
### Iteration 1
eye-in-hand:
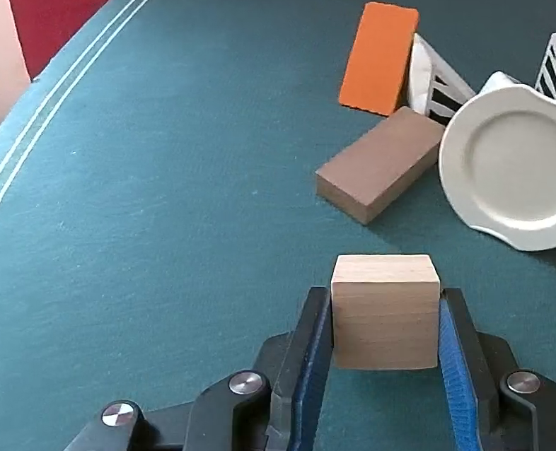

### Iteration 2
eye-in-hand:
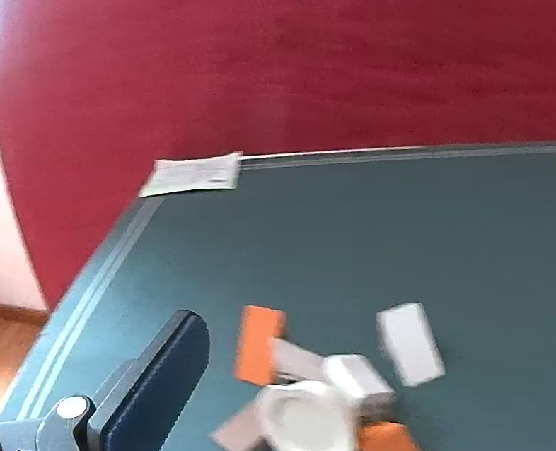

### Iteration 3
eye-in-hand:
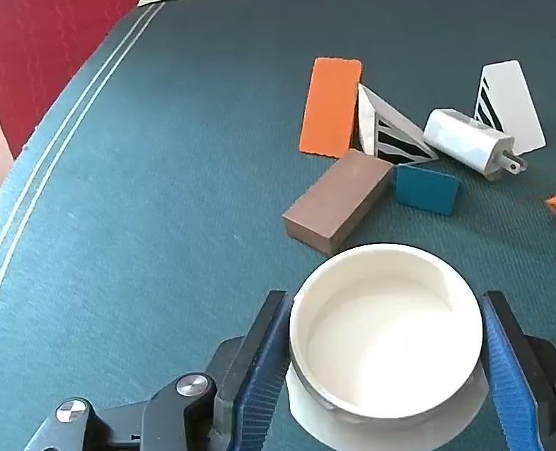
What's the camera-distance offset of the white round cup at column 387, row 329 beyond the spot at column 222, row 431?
around 4.0 cm
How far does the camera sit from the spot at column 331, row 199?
around 20.7 cm
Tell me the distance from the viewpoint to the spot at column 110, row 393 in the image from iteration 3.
around 16.9 cm
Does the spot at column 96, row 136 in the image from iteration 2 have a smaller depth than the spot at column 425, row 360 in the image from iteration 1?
no
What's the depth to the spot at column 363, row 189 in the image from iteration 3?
around 20.9 cm
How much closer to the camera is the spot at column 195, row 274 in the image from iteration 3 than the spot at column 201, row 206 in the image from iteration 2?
37.5 cm
